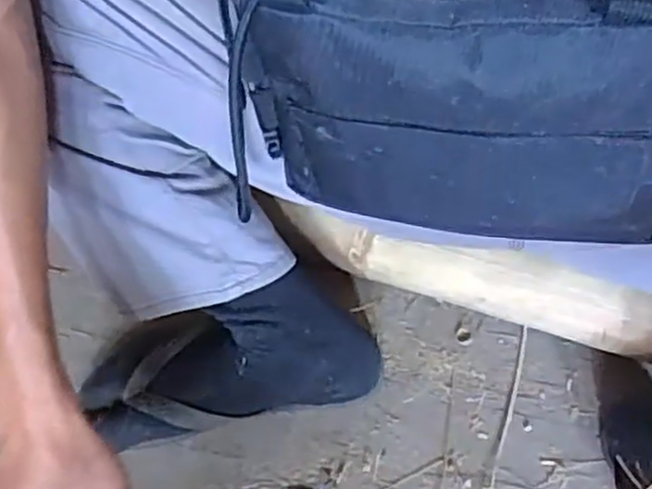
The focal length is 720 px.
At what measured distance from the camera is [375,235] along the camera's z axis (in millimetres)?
626

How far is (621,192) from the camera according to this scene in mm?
372

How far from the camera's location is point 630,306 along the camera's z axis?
56.8 cm

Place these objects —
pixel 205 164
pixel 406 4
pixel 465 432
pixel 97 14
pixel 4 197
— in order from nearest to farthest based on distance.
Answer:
pixel 406 4
pixel 4 197
pixel 97 14
pixel 205 164
pixel 465 432

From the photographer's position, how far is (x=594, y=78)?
0.325 metres

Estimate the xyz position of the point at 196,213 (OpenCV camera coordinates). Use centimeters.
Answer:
(-9.1, -2.3, 52.3)

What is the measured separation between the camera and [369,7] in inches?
13.32

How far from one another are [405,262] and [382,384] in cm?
10.9

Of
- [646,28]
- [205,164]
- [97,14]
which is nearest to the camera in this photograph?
[646,28]

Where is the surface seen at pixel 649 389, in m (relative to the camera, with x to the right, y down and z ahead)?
(0.287, 0.129, 0.618)

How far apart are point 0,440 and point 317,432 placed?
266 millimetres

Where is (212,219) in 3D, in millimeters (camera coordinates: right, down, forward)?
(-80, -19, 527)

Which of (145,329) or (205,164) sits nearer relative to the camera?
(205,164)

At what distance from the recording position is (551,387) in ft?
2.041

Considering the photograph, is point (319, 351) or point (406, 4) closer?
point (406, 4)

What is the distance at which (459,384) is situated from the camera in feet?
2.053

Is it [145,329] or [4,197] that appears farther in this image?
[145,329]

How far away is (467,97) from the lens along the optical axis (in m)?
0.342

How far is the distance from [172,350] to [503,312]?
0.275 metres

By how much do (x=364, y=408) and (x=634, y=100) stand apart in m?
0.377

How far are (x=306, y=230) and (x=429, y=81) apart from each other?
31.5 centimetres

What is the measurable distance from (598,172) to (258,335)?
0.285 m

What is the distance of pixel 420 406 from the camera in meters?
0.619
